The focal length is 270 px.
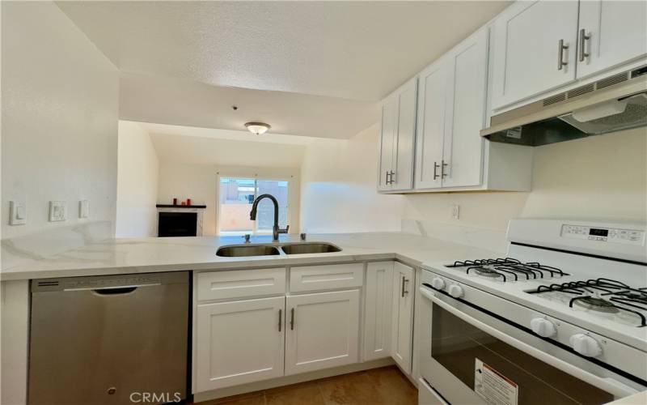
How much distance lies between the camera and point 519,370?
914mm

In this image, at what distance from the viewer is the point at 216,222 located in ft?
22.4

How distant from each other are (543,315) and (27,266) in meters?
2.08

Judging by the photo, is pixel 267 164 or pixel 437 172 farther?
pixel 267 164

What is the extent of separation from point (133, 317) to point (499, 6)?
2406mm

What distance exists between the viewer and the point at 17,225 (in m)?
1.19

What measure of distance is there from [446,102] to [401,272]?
1.13m

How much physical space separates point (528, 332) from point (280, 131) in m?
3.59

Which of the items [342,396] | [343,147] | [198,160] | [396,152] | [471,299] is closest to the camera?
[471,299]

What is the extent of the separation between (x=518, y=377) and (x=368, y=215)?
2.51 meters

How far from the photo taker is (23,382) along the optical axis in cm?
118

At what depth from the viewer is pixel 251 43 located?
5.39 ft

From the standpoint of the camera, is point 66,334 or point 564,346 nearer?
point 564,346

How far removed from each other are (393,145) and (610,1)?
4.65 feet

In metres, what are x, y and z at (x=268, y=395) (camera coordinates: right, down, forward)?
(-0.34, 1.19, 1.65)

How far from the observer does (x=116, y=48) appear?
172cm

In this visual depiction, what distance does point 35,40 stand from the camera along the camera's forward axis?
4.13 ft

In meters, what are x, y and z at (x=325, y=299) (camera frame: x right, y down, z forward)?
(0.01, 0.61, 1.67)

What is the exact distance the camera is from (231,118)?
3.21m

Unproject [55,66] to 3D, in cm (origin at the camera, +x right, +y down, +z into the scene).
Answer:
(-140, -71, 138)

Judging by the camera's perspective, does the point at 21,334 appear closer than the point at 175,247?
Yes

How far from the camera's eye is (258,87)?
2.23 meters

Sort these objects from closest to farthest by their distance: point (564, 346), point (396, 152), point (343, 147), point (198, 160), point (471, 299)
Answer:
point (564, 346) → point (471, 299) → point (396, 152) → point (343, 147) → point (198, 160)
